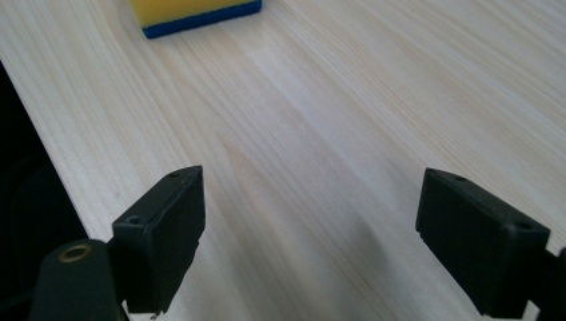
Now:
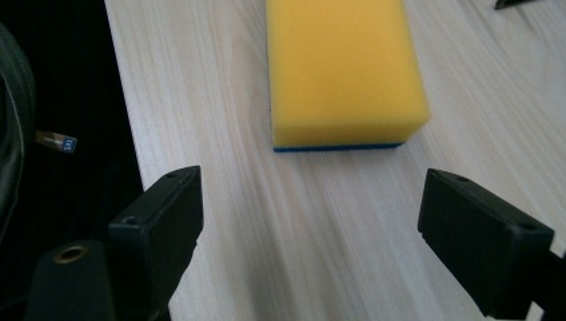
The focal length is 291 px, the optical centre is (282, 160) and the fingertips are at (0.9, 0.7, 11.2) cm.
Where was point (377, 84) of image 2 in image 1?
out of view
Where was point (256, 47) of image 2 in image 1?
out of view
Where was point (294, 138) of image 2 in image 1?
[156, 11]
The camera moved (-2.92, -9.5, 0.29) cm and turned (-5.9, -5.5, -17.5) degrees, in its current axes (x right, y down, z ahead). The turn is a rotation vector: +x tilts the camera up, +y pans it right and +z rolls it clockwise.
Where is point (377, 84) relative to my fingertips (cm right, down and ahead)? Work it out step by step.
Match in image 1: out of view, so can't triangulate
Estimated depth: about 12.9 cm
Right of the camera = (x - centre x) * depth / focal length = (377 - 282) * 12.9 / 291 = 4.2 cm
Down from the camera = (y - centre y) * depth / focal length = (84 - 160) * 12.9 / 291 = -3.4 cm
Offset = (right, down, depth) - fingertips = (4.2, -3.4, 12.9) - (0.9, 0.7, 11.2) = (3.3, -4.1, 1.7) cm
If I closed now, would that point be between the fingertips? no
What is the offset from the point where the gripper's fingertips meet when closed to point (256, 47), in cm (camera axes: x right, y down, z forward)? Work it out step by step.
Match in image 1: out of view, so can't triangulate
Estimated depth: about 17.3 cm
Right of the camera = (x - centre x) * depth / focal length = (256 - 282) * 17.3 / 291 = -1.5 cm
Down from the camera = (y - centre y) * depth / focal length = (47 - 160) * 17.3 / 291 = -6.7 cm
Offset = (right, down, depth) - fingertips = (-1.5, -6.7, 17.3) - (0.9, 0.7, 11.2) = (-2.4, -7.4, 6.1) cm
If I closed now, would that point be between the fingertips? no
